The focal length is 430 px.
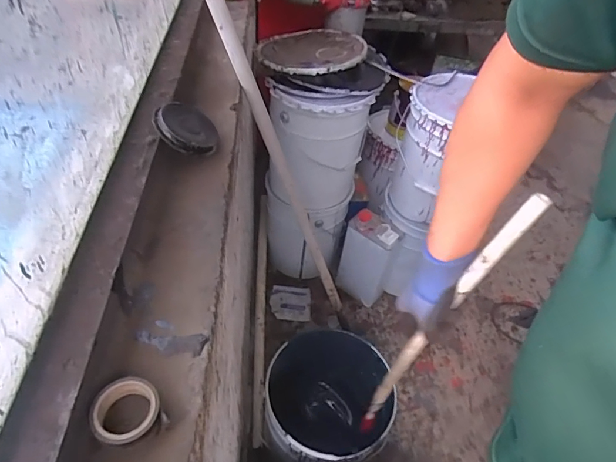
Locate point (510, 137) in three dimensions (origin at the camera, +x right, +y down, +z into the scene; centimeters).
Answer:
(21.3, -9.8, 45.7)

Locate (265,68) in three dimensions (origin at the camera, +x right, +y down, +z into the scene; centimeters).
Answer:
(-10.6, -40.7, 108.7)

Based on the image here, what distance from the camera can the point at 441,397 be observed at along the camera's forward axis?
133.3 cm

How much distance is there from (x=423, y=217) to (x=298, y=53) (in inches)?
23.17

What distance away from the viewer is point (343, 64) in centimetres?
106.4

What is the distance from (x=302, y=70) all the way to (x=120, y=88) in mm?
632

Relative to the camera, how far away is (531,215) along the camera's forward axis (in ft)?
1.61

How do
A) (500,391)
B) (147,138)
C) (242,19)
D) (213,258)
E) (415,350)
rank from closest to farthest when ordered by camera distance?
(213,258) → (147,138) → (415,350) → (242,19) → (500,391)

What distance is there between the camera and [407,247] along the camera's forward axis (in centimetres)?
138.0

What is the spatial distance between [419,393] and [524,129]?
3.528ft

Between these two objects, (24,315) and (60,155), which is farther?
(60,155)

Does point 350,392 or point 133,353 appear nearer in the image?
point 133,353

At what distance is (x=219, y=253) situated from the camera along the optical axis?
0.46 metres

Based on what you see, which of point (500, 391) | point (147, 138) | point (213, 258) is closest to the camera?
point (213, 258)

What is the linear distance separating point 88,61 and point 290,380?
967mm

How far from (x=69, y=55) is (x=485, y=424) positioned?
4.568ft

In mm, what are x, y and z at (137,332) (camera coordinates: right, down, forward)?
(-152, 91, 387)

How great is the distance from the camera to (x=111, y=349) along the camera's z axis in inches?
14.72

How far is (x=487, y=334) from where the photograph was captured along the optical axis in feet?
4.95

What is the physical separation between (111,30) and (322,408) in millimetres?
1021

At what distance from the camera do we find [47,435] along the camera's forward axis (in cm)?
29.5

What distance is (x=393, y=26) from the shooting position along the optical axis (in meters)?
1.95
